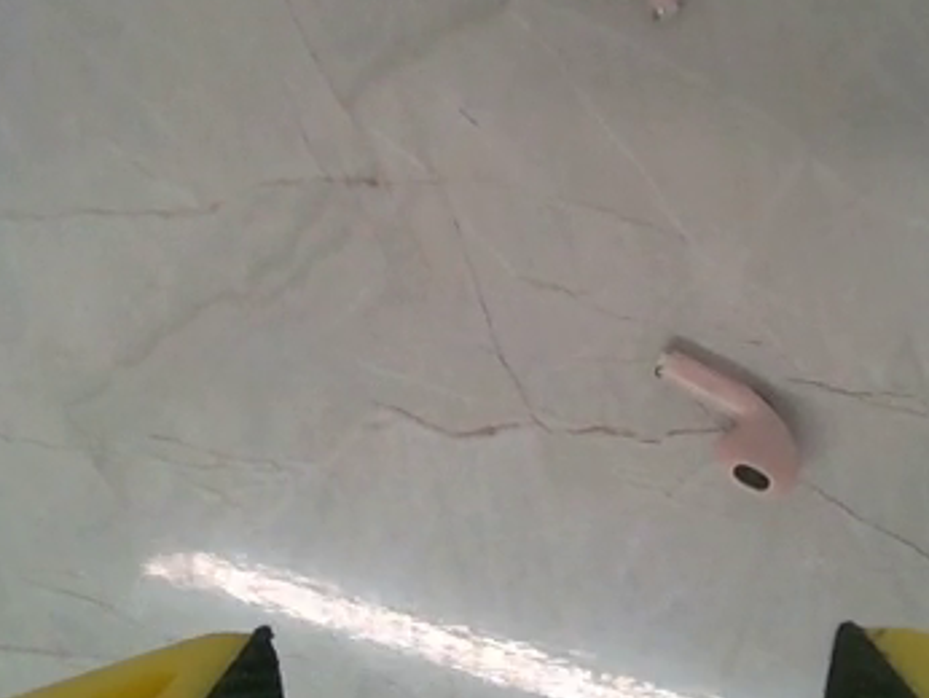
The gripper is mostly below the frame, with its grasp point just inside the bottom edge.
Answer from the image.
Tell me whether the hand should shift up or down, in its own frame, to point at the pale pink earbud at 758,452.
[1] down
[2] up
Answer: 1
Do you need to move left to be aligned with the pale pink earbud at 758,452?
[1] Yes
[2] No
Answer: 2
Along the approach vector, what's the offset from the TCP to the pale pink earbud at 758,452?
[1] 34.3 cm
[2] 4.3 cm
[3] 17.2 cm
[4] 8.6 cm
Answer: 4
